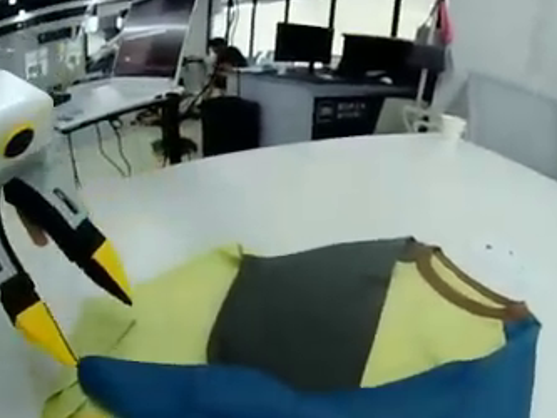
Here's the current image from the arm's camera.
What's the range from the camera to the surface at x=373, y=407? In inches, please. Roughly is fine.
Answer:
~7in
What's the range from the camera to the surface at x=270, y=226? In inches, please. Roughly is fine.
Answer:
~17in
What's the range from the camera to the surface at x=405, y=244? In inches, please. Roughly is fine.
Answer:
~15in
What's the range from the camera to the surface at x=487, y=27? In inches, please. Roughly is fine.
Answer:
~78in
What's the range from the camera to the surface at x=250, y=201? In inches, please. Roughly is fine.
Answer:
~20in
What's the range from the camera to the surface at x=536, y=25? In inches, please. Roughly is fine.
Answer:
~67in
